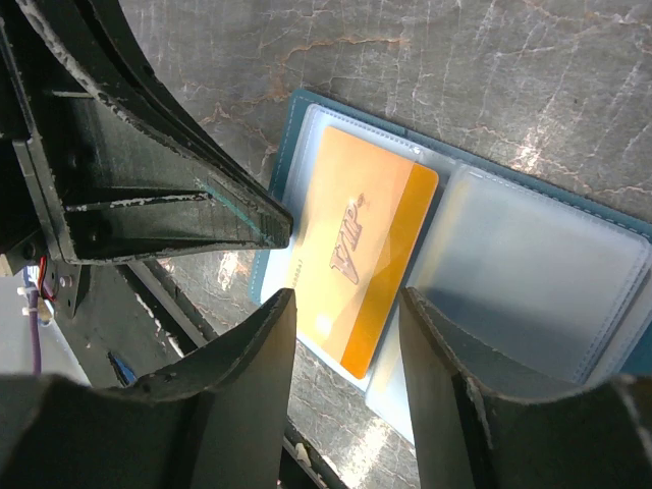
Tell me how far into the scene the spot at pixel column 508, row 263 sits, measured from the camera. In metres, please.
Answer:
0.126
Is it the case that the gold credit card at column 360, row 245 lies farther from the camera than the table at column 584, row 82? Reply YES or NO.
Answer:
YES
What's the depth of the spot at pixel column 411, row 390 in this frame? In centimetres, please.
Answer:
11.9
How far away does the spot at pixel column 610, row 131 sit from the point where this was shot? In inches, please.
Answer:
4.5
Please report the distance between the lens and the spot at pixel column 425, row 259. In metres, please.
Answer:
0.145
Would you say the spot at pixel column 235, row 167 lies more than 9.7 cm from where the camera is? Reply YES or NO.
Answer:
YES
